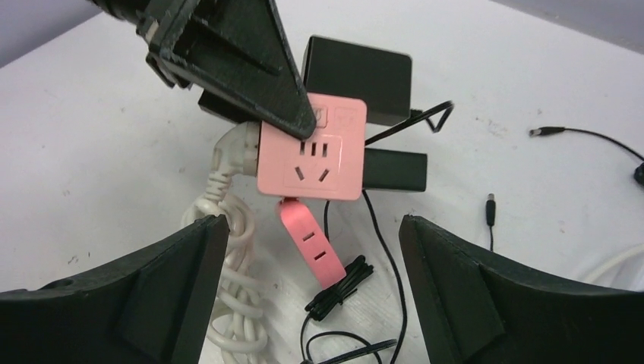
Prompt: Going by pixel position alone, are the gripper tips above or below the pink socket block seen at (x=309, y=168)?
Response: below

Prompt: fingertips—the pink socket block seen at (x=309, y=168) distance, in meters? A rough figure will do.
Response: 0.04m

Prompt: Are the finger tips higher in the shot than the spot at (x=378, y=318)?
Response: yes

